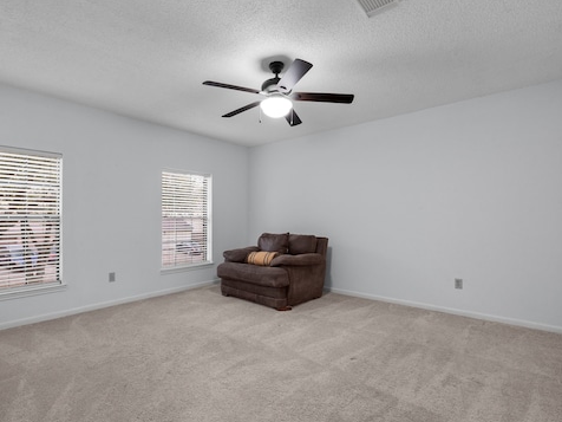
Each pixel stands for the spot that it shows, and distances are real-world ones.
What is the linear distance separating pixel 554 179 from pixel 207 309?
4.13 meters

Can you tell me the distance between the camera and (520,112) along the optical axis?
378 cm

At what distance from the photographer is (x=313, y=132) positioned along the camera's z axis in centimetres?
551

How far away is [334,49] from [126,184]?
323cm

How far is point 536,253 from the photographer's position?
3.66 meters

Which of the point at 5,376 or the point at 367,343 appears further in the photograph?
the point at 367,343

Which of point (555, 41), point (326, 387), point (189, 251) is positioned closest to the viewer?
point (326, 387)

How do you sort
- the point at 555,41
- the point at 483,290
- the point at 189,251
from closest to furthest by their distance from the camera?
the point at 555,41 < the point at 483,290 < the point at 189,251

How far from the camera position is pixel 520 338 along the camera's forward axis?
3317mm

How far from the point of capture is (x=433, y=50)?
2897mm

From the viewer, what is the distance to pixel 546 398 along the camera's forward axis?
7.32 ft

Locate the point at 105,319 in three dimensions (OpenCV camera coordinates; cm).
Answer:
(-202, 125, 367)

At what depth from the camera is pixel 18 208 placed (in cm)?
348

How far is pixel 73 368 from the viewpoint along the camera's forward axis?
247cm

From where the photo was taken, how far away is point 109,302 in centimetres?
423

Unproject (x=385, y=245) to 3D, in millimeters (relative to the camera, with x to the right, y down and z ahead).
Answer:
(1448, 485, 4713)

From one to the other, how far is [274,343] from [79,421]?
1664 millimetres

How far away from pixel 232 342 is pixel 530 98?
4.02 metres

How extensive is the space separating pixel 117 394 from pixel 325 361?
1.57m

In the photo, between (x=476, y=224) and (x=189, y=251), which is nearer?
(x=476, y=224)

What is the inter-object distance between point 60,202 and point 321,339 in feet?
11.0

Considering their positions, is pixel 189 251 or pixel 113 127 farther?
pixel 189 251

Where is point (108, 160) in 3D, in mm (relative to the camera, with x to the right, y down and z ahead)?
(-2297, -668, 4288)
